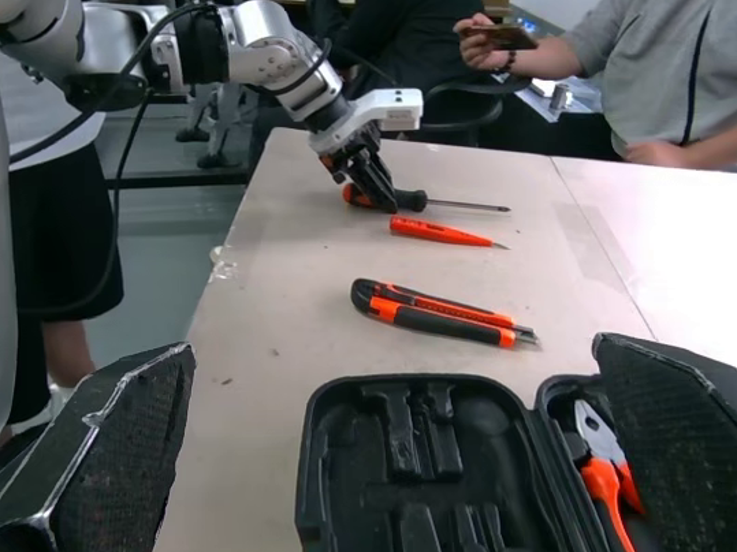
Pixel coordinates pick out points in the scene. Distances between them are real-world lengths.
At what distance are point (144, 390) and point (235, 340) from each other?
0.33 m

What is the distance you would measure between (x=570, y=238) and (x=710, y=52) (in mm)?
671

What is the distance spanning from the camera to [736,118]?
3.162 feet

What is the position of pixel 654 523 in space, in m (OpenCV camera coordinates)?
(0.044, 0.038, 0.083)

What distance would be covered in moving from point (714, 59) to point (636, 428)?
1105 millimetres

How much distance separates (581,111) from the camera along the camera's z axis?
1105 millimetres

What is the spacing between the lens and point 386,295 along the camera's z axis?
42.1 cm

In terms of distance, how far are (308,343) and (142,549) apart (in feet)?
1.08

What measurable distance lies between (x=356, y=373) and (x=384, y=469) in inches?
3.33

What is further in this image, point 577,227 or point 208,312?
point 577,227

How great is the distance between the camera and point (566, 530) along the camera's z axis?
26.8cm

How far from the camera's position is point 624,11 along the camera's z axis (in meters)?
1.10

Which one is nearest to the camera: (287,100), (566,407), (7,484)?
(7,484)

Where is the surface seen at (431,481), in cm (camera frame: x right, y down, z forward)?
(3.5, 11.6, 30.1)

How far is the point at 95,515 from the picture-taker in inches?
2.44

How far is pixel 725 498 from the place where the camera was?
0.223ft

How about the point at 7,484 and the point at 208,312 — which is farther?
the point at 208,312

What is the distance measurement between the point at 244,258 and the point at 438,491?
27.6 centimetres

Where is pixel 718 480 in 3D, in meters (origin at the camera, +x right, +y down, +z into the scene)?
(0.045, 0.026, 0.069)

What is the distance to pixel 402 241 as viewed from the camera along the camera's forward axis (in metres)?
0.52

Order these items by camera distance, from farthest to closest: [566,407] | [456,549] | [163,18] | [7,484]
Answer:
[163,18] > [566,407] > [456,549] > [7,484]

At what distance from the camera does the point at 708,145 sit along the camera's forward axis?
3.132 feet
